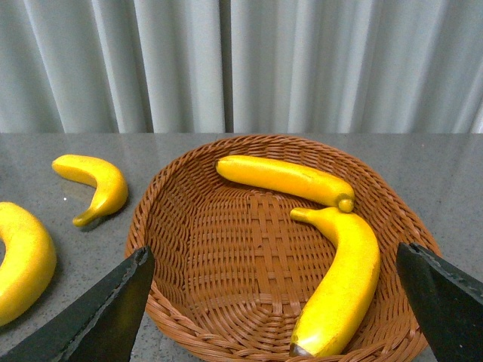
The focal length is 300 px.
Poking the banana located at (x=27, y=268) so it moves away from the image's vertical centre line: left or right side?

right

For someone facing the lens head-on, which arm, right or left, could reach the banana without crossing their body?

right

